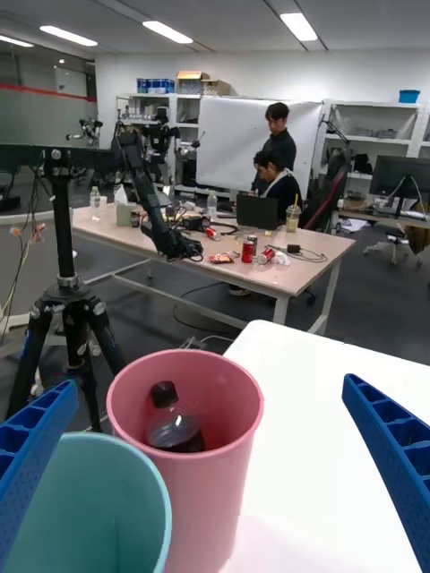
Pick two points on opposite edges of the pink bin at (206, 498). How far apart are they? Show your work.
Real size ~ 23.8 cm
Edge pixels: (165, 351), (234, 537)
Size in pixels = sqrt((234 - 165)**2 + (537 - 351)**2) = 198 px
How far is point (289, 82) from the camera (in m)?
6.18
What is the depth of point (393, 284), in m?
3.68
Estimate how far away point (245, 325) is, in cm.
228.1
